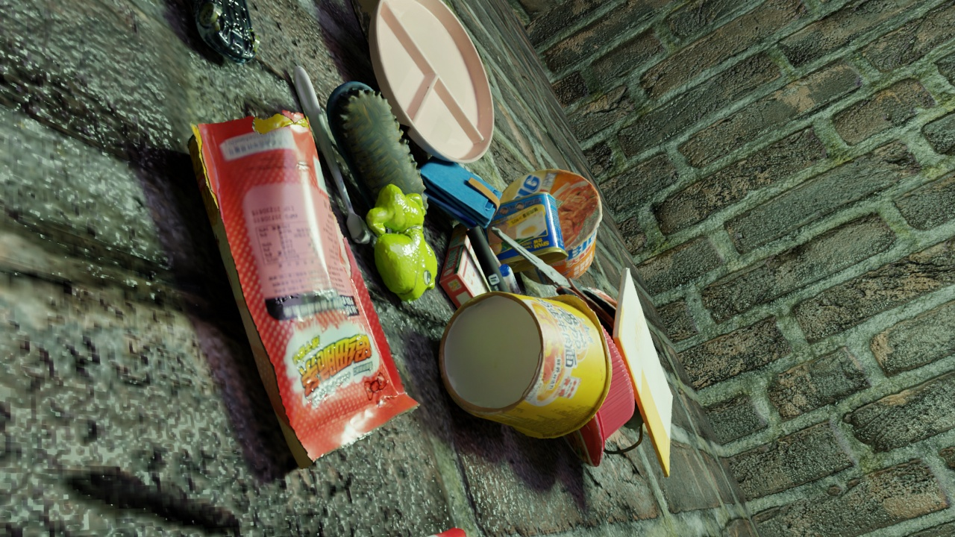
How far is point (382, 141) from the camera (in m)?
0.596
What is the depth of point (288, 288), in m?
0.392
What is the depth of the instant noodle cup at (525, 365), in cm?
62.8
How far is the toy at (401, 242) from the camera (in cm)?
60.2
